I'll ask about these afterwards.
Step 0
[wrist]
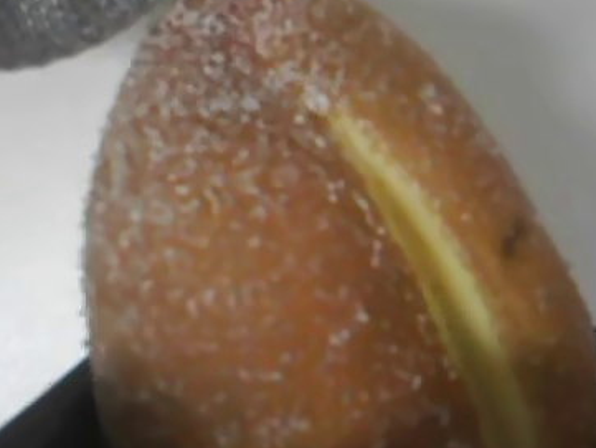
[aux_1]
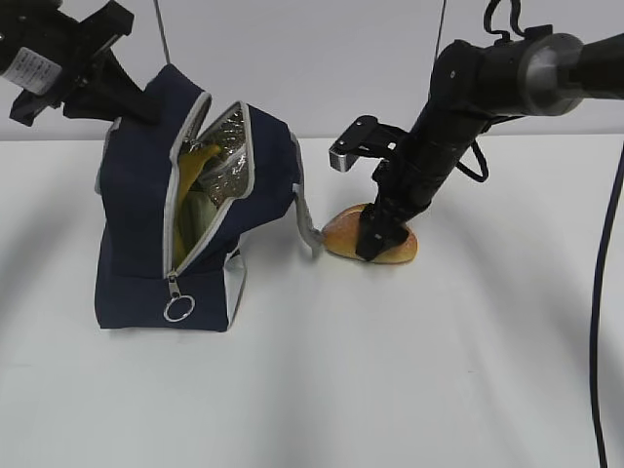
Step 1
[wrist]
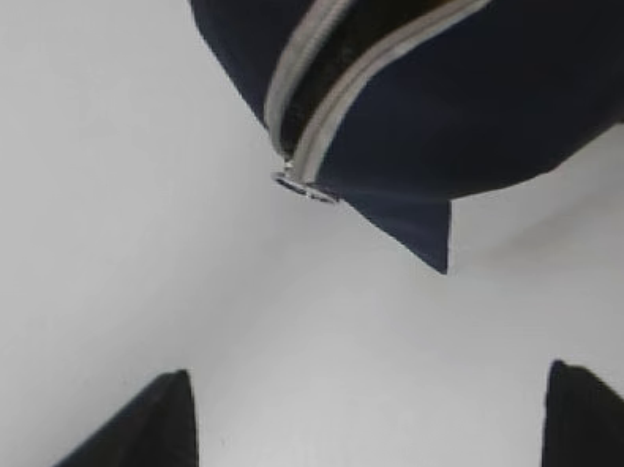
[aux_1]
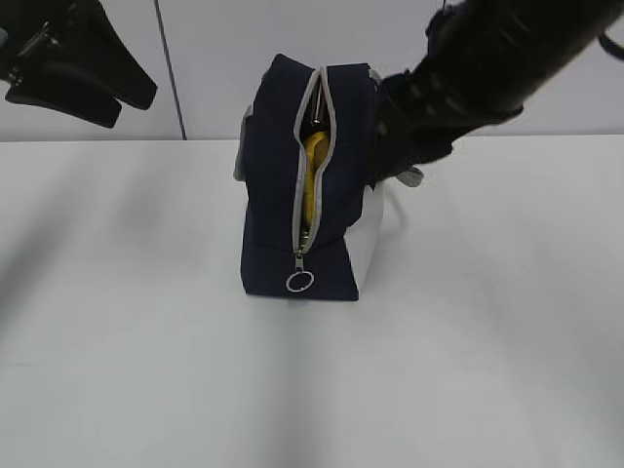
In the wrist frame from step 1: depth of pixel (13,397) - 38.7 cm
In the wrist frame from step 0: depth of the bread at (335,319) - 8.5 cm
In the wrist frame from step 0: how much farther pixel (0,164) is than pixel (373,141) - 7.4 cm
